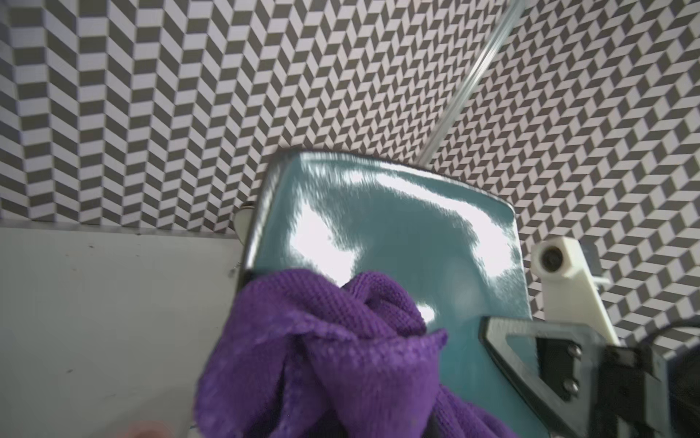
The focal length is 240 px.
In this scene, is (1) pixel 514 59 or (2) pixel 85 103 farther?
(1) pixel 514 59

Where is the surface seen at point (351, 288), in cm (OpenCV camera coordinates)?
(-0.3, 2.2, 8.8)

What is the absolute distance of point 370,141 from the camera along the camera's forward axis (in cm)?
66.8

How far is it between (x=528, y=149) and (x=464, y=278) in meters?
0.62

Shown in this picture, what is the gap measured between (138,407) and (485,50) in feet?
3.22

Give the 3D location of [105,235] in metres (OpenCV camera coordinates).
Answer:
(-0.465, 0.019, 0.447)

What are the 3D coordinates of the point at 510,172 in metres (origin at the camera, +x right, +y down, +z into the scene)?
(0.395, -0.127, 0.638)

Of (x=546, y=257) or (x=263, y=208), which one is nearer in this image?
(x=263, y=208)

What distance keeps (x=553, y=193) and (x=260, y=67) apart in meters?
0.67

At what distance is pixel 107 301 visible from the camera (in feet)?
1.22

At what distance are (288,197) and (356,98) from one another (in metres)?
0.52

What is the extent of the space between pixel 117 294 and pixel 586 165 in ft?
3.00

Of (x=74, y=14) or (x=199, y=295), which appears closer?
(x=74, y=14)

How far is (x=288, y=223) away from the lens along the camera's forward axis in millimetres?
103

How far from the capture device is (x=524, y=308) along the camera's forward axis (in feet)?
0.56

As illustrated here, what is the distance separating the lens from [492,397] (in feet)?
0.46

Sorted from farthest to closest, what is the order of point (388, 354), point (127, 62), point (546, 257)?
point (127, 62) > point (546, 257) > point (388, 354)

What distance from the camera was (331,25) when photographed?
0.44 meters

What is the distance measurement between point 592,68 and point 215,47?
29.49 inches

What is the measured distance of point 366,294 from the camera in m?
0.09

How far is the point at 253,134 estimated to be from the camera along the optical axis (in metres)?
0.49

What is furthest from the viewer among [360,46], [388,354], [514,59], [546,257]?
[514,59]

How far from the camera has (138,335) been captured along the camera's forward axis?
0.36 m
